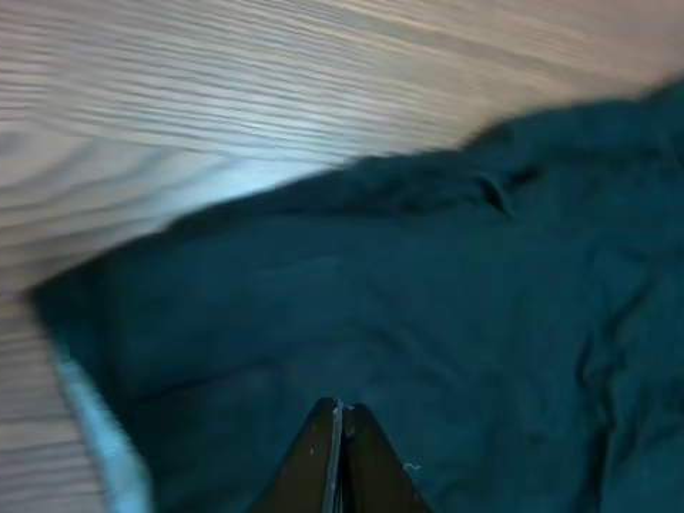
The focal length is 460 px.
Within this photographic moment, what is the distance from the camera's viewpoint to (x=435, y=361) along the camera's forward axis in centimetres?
27.0

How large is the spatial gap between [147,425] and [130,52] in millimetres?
174

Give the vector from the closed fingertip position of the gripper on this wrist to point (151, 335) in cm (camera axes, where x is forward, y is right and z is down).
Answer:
(11.6, -8.7, 0.2)

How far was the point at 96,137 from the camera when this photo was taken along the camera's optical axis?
0.690ft

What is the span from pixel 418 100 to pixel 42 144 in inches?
7.73

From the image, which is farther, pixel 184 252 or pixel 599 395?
pixel 599 395

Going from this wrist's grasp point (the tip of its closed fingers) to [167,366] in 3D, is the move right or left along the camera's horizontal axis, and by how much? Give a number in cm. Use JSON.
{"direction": "left", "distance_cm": 8.1}

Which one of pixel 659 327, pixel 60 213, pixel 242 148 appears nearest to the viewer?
pixel 60 213

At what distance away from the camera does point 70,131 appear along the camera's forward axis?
0.206 metres

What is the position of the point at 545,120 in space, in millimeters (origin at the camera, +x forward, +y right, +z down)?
(310, 137, -92)

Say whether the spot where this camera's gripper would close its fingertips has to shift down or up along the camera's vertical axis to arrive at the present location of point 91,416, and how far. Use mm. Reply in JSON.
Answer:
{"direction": "down", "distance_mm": 37}

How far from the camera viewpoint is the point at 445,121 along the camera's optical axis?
28.2 centimetres

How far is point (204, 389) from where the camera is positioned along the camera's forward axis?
0.221 metres

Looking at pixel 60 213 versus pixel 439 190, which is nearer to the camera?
pixel 60 213

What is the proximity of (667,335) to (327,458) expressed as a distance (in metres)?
0.370

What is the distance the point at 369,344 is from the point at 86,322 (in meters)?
0.139

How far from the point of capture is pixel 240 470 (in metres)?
0.221

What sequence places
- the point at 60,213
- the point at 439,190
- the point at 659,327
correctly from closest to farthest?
the point at 60,213 < the point at 439,190 < the point at 659,327

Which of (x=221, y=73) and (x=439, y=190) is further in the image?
(x=439, y=190)

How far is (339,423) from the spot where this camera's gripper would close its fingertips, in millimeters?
12

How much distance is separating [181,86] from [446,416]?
23.0 centimetres

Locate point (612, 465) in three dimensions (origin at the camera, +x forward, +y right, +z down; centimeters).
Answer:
(30.8, 18.3, 14.1)

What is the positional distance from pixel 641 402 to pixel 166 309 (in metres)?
0.325

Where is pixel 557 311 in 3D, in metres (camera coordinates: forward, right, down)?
(0.307, 0.144, 0.037)

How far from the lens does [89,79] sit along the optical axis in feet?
0.689

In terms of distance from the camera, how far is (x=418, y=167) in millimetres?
272

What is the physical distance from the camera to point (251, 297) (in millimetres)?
228
